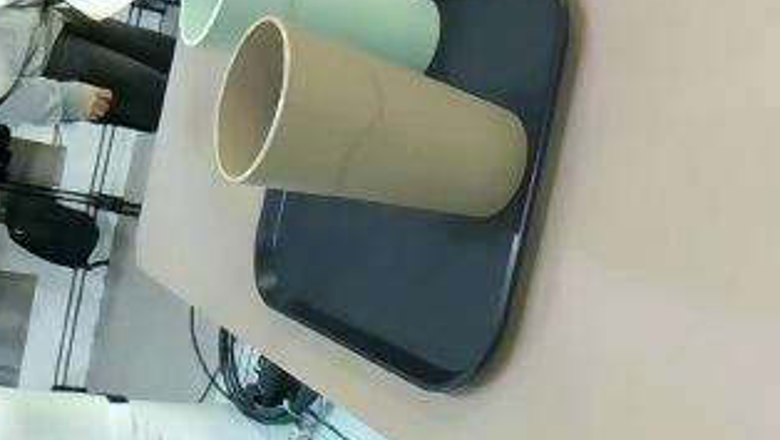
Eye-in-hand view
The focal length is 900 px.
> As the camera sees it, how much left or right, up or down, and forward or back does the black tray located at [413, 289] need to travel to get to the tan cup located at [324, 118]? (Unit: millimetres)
63 left / 80 up / 154 back
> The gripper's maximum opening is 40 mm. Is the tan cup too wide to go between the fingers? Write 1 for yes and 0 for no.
1
